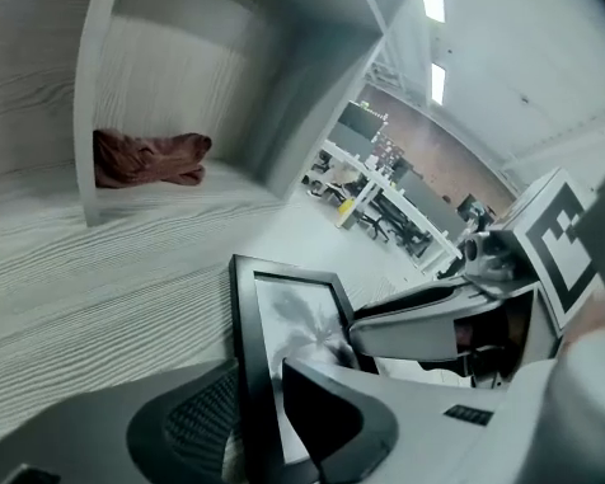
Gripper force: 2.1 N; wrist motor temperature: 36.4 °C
<question>Camera distance of the crumpled reddish cloth at pixel (150, 159)?</question>
<answer>Around 15.6 centimeters</answer>
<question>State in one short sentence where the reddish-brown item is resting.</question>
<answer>It is resting inside the open shelf compartment.</answer>
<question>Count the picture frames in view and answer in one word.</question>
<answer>One</answer>
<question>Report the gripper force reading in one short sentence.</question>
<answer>The gripper force is 2.1 N.</answer>
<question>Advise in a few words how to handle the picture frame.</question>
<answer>Grip the frame's edge gently.</answer>
